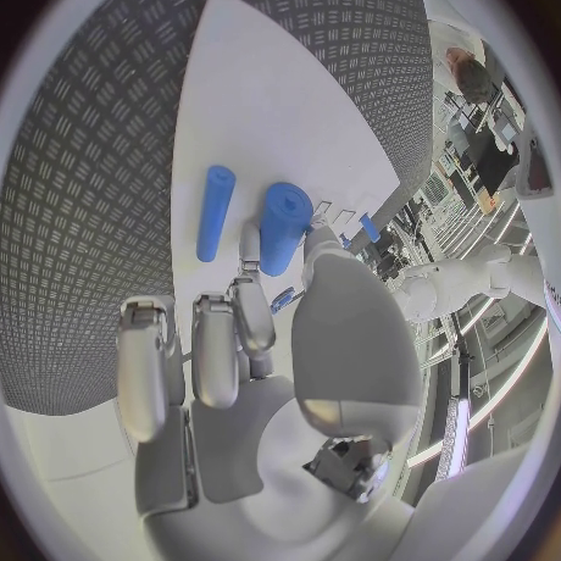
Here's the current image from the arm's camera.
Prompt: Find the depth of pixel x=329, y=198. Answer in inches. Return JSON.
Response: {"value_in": 6.4}

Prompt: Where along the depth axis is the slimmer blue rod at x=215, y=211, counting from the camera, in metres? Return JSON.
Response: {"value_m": 0.077}

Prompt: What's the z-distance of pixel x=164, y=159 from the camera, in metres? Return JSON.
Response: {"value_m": 0.057}

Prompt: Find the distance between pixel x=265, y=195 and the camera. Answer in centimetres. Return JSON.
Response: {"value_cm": 11.2}

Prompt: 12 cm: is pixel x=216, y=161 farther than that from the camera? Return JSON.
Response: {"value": false}

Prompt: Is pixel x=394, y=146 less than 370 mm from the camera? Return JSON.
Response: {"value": true}

